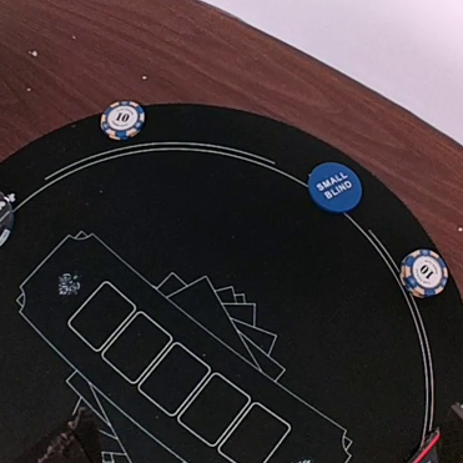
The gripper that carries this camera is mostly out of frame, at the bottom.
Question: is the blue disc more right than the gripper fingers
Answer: yep

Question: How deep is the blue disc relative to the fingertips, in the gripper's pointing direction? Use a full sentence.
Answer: The along-axis distance from the fingertips to the blue disc works out to 28.2 centimetres.

